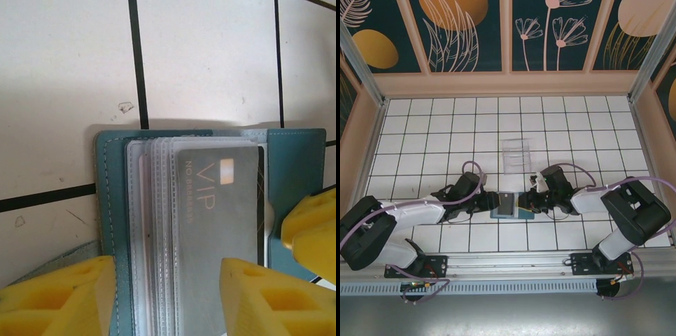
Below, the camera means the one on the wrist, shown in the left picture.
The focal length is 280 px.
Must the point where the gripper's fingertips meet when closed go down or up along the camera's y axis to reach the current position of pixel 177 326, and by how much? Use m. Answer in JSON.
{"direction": "down", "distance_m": 0.030}

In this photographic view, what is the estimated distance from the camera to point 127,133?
108mm

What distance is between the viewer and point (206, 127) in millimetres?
136

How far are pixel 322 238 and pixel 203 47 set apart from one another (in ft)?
0.35

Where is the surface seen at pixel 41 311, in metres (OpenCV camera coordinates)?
(-0.027, 0.031, 0.058)

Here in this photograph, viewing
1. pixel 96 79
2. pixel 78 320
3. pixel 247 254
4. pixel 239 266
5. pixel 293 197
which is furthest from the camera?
pixel 293 197

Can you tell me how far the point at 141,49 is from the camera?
11.4 centimetres

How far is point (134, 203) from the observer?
0.339 feet

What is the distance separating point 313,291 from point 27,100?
0.10 metres

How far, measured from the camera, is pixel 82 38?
10.0 cm

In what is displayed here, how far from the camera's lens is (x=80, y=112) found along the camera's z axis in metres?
0.10

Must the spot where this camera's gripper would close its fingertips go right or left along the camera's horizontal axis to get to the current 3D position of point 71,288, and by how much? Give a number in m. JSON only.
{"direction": "left", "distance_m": 0.025}

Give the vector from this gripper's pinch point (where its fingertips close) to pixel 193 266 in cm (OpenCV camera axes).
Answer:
(1.0, 0.6, 2.0)

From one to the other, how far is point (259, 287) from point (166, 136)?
2.81 inches

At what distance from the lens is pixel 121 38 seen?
10.8 cm

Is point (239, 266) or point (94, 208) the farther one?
point (94, 208)

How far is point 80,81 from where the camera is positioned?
0.328 ft

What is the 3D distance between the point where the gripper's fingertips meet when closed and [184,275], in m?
0.02

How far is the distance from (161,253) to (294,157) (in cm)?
10.7

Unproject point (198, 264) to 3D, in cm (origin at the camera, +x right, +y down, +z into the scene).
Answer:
(1.3, 4.1, 11.6)

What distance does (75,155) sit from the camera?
10.0 centimetres

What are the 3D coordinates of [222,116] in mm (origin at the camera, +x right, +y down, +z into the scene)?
(28, -26, 142)

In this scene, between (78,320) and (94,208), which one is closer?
(78,320)

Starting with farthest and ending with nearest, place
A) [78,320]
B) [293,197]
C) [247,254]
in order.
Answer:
[293,197], [247,254], [78,320]

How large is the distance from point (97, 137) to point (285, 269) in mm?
142

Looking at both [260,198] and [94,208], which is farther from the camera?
[260,198]

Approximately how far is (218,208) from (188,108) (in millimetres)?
48
